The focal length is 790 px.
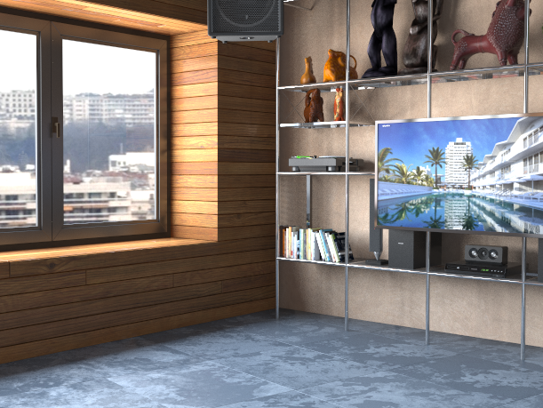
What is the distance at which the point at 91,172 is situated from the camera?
5.04m

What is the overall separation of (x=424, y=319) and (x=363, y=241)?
0.66 metres

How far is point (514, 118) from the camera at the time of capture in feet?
13.5

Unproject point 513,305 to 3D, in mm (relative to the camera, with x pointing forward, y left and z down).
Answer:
(4670, -1410, 591)

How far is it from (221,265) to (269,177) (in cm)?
78

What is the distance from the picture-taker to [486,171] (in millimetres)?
4229

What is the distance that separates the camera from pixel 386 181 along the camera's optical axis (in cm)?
463

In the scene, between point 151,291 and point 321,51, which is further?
point 321,51

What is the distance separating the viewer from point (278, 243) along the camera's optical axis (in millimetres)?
5313

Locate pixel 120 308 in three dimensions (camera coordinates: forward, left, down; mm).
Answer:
(4647, 896, 616)

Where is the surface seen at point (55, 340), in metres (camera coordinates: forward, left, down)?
(4.30, 1.19, 0.75)

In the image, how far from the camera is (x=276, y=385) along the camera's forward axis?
3701 mm

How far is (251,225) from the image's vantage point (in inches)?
218

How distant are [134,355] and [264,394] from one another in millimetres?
1017

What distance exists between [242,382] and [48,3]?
2384 mm

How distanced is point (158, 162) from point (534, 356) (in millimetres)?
2721

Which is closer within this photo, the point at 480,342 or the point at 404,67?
the point at 480,342

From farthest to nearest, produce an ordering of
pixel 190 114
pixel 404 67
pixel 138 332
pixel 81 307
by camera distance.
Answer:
pixel 190 114 → pixel 404 67 → pixel 138 332 → pixel 81 307

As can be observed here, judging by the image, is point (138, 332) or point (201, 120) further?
point (201, 120)

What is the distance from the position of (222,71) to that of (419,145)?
151 centimetres

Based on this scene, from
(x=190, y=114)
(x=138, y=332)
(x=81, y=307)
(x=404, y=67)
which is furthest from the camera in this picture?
(x=190, y=114)

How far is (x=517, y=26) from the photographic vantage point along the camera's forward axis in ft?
14.0

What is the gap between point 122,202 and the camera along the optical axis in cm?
524
